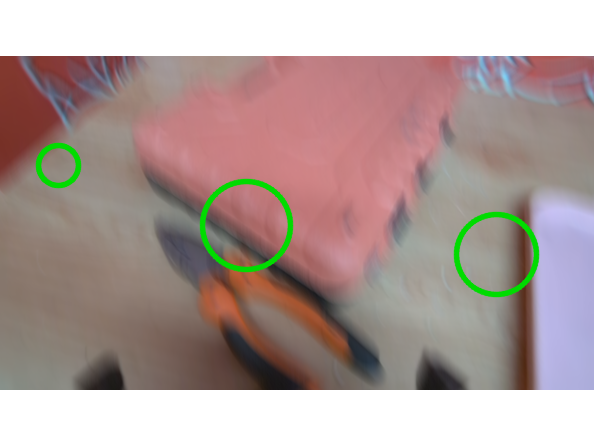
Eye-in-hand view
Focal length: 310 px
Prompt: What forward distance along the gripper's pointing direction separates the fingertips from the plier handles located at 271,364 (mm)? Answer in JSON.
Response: {"value_mm": 46}

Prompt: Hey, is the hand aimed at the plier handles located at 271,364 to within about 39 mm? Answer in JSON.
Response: {"value": false}

